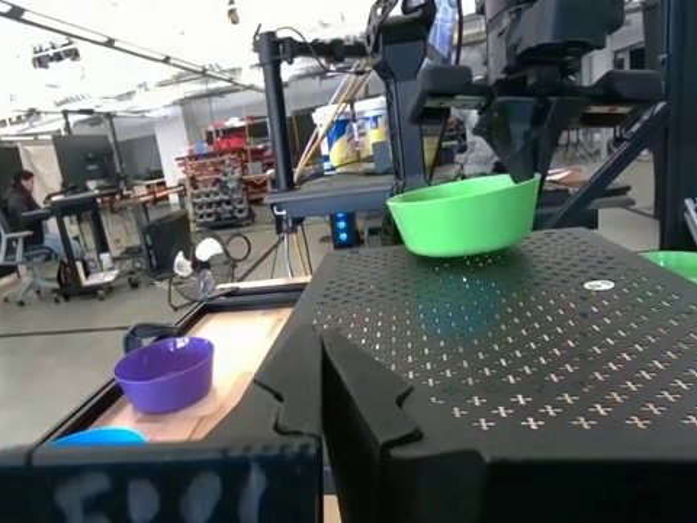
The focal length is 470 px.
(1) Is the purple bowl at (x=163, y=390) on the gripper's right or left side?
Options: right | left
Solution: left
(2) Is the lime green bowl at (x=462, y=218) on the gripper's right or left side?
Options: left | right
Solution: right
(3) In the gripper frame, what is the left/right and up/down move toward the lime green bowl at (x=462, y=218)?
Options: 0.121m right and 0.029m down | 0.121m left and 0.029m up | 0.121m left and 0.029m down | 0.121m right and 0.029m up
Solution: 0.121m right and 0.029m down
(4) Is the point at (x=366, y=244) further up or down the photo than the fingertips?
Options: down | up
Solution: up
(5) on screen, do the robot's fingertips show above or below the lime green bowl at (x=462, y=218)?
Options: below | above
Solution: below
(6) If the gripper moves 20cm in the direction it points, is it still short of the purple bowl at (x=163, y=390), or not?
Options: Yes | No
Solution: Yes
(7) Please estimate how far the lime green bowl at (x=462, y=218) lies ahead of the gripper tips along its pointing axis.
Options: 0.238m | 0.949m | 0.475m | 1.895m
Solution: 0.238m
